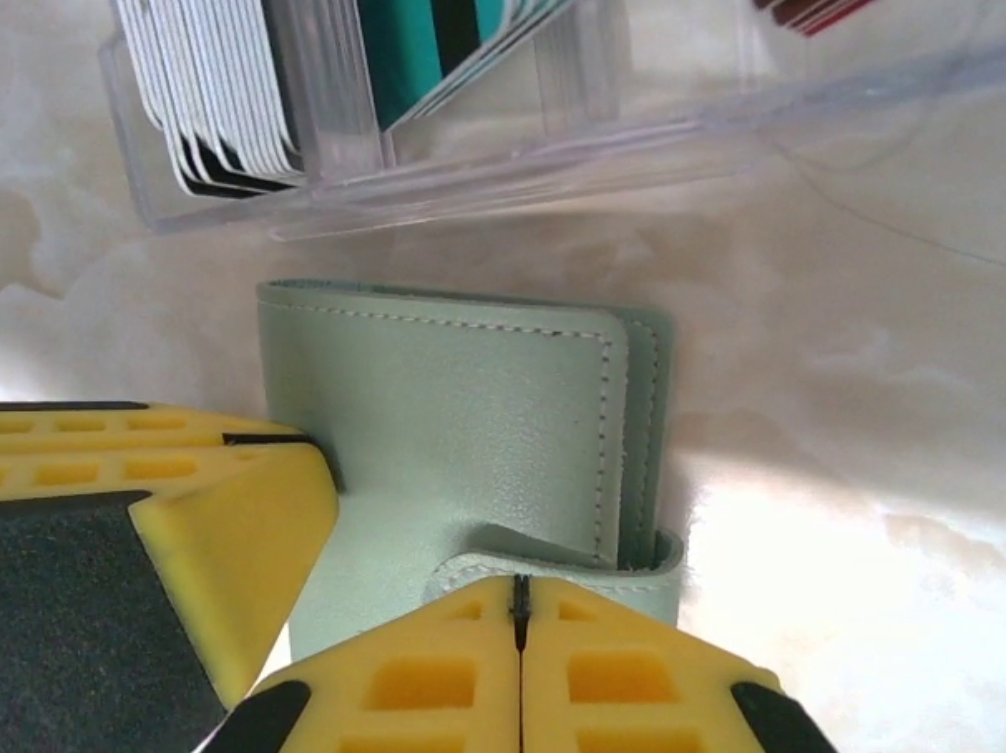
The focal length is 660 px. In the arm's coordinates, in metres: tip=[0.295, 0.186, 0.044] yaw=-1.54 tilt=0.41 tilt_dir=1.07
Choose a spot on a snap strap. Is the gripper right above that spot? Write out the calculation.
Snap strap: pixel (561, 561)
Where the gripper would land: (554, 561)
Gap right in the image ≈ 0.001 m
Gap up in the image ≈ 0.000 m
Image right, in the arm's axes = (cos(yaw), sin(yaw)) = (cos(-1.54), sin(-1.54)) = (0.031, -1.000)
Image up, in the arm's axes = (-sin(yaw), cos(yaw)) = (1.000, 0.031)
Move = gap right · image right + gap up · image up = 0.001 · (0.031, -1.000) + 0.000 · (1.000, 0.031) = (0.000, -0.001) m
Goal = tip + move = (0.295, 0.186) + (0.000, -0.001) = (0.295, 0.185) m
Length of the move = √(0.000² + (-0.001)²) = 0.001 m
Lined up (within 0.02 m)? 0.001 < 0.02, so yes
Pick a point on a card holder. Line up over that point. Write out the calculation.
Card holder: pixel (454, 410)
Where the gripper would land: (554, 561)
Gap right in the image ≈ -0.017 m
Gap up in the image ≈ 0.024 m
Image right, in the arm's axes = (cos(yaw), sin(yaw)) = (cos(-1.54), sin(-1.54)) = (0.031, -1.000)
Image up, in the arm's axes = (-sin(yaw), cos(yaw)) = (1.000, 0.031)
Move = gap right · image right + gap up · image up = -0.017 · (0.031, -1.000) + 0.024 · (1.000, 0.031) = (0.023, 0.018) m
Goal = tip + move = (0.295, 0.186) + (0.023, 0.018) = (0.318, 0.204) m
Length of the move = √(0.023² + 0.018²) = 0.029 m
Already lined up (within 0.02 m)? 0.029 ≥ 0.02, so no
